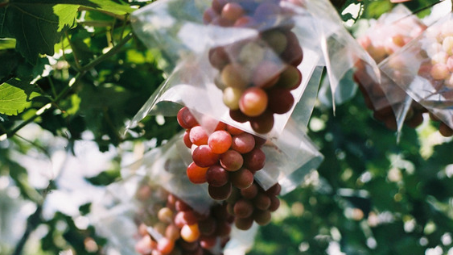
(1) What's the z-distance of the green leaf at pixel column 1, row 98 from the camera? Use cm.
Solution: 74.1
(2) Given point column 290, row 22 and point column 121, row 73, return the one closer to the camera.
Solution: point column 290, row 22
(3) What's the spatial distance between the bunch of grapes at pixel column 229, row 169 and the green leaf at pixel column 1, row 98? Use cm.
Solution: 26.2
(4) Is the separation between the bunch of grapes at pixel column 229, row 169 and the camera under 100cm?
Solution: yes
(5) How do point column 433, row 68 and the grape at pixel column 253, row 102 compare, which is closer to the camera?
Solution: grape at pixel column 253, row 102
